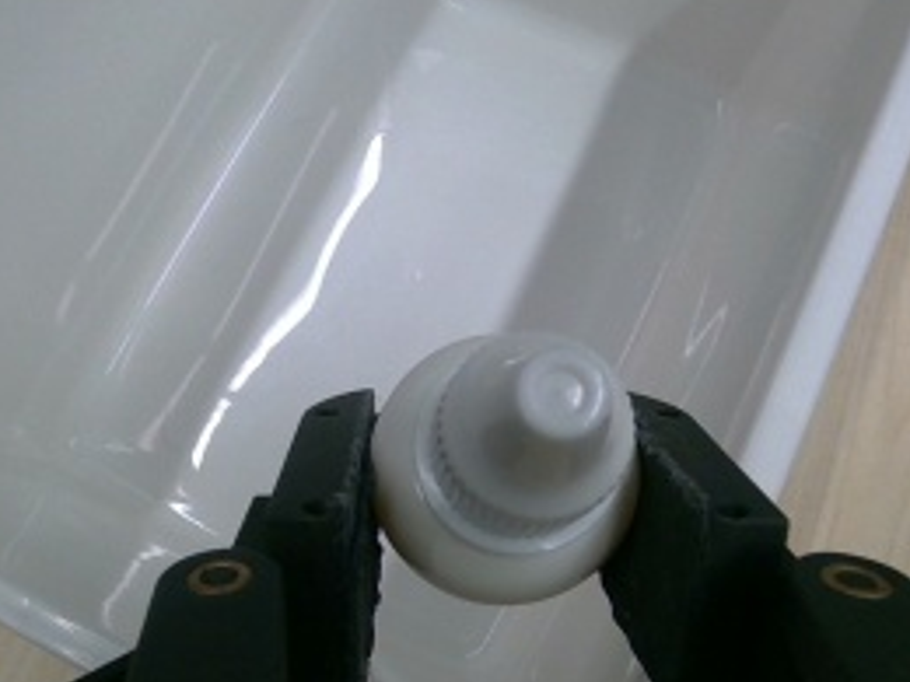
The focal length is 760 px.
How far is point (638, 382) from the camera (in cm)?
24.6
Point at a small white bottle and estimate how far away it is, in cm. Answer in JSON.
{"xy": [502, 438], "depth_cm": 7.8}
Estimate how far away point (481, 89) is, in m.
0.268
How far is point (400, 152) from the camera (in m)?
0.263
